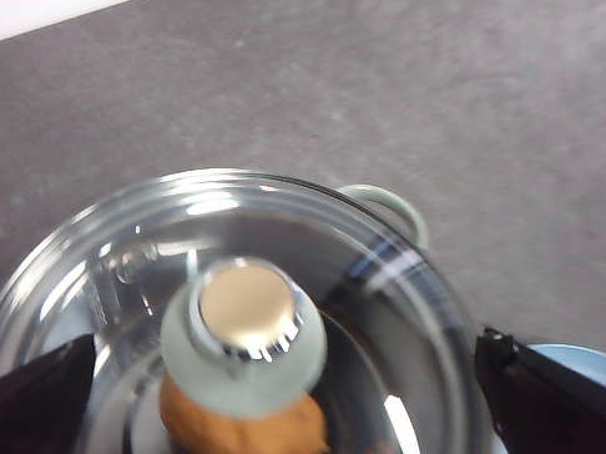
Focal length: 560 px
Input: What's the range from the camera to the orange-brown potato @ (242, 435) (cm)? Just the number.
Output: 28.5
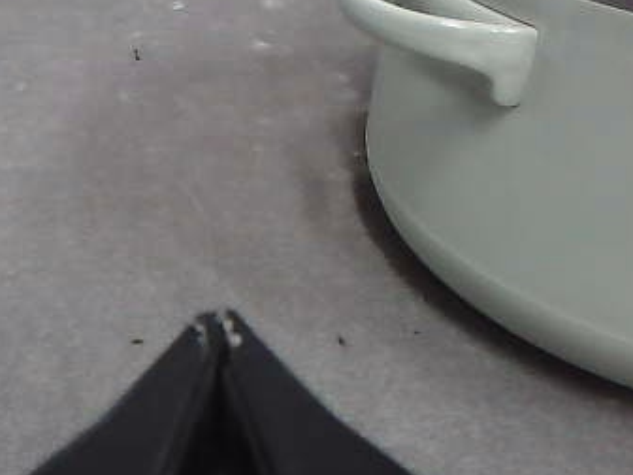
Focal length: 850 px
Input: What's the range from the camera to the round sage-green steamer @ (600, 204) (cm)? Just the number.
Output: 25.4
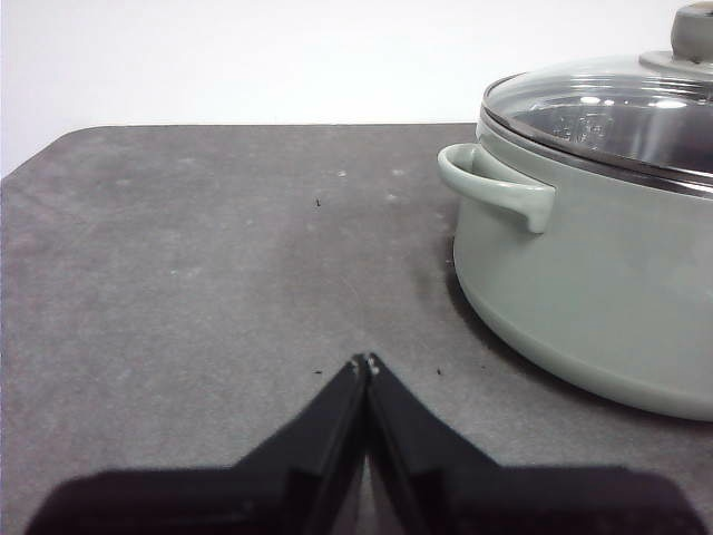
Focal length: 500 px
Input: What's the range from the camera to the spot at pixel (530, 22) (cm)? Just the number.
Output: 70.9
